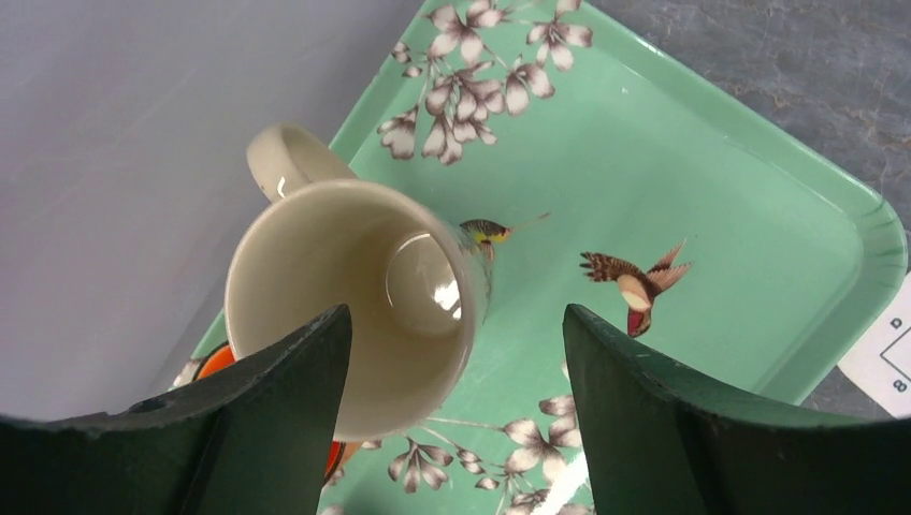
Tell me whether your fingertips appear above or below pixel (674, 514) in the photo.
above
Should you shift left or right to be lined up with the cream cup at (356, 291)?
left
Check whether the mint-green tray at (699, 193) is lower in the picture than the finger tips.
no
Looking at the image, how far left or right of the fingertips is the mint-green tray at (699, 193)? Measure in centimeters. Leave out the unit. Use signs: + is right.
14.0
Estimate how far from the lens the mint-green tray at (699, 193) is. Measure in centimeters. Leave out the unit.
26.9
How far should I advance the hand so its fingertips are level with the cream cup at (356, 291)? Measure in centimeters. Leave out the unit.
6.4
